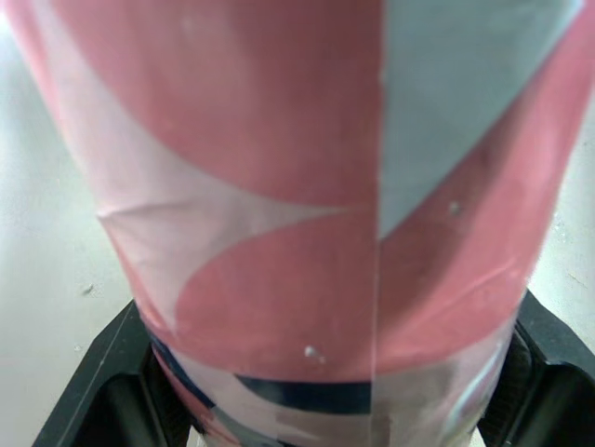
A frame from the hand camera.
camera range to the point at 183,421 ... 2.8in
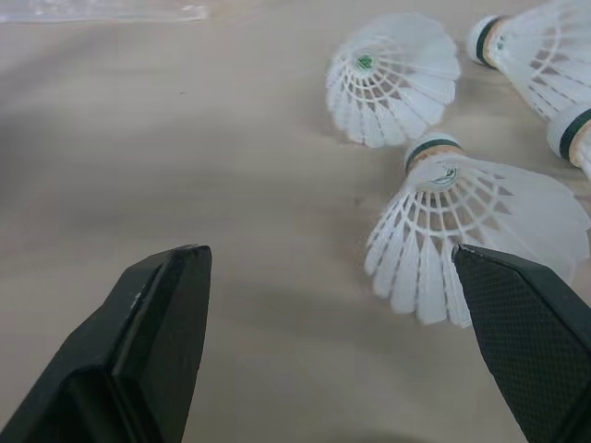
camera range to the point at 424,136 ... 6.6in
